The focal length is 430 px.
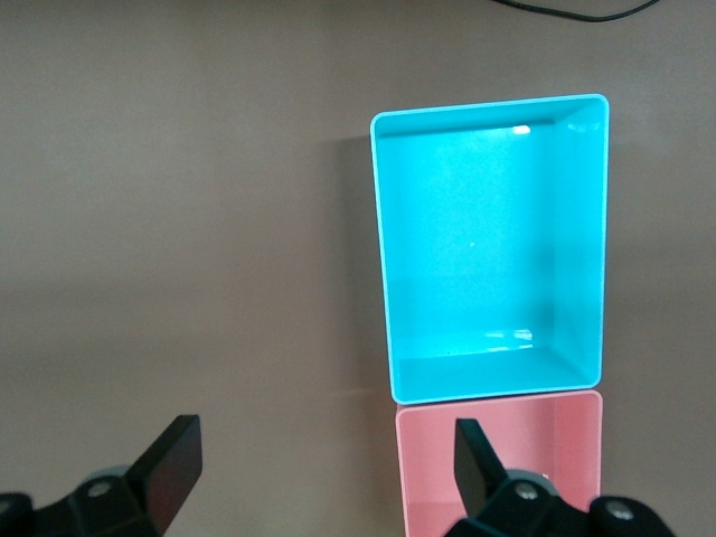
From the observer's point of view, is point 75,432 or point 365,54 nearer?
point 365,54

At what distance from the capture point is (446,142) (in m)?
0.531

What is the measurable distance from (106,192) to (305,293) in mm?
280

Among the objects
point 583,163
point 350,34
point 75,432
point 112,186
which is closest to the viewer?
point 583,163

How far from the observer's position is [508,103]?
426mm

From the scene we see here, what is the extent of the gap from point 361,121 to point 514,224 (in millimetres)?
231

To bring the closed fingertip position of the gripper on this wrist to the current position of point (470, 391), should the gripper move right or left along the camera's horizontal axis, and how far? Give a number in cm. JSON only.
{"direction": "right", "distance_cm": 13.7}

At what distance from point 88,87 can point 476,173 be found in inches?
18.98

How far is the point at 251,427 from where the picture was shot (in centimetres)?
60.5

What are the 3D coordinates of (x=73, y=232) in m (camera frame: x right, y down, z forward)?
(-0.369, -0.049, 0.550)

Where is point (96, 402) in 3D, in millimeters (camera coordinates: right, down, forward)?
(-367, 183, 596)

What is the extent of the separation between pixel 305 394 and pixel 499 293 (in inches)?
11.62

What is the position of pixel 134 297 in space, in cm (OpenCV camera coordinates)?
(-29.8, 3.5, 56.7)

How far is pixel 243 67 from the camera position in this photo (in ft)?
1.683

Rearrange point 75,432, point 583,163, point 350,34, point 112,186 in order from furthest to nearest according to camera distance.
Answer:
point 75,432 > point 112,186 > point 350,34 > point 583,163

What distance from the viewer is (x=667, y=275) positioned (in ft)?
1.856

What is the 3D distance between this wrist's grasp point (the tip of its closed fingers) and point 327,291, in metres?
0.407

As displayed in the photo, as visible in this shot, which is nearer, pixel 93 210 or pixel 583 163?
pixel 583 163

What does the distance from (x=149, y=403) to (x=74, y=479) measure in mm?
169

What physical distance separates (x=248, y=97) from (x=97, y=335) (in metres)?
0.372

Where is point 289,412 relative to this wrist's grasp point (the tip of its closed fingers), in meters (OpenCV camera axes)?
(-0.089, 0.138, 0.438)

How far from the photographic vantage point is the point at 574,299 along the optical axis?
0.520 m

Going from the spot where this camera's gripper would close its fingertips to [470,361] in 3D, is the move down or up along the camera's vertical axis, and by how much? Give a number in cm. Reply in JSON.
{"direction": "down", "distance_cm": 6.0}

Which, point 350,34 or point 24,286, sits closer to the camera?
point 350,34

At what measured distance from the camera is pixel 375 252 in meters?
0.558

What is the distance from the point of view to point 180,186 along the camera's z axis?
540mm

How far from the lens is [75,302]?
0.568 m
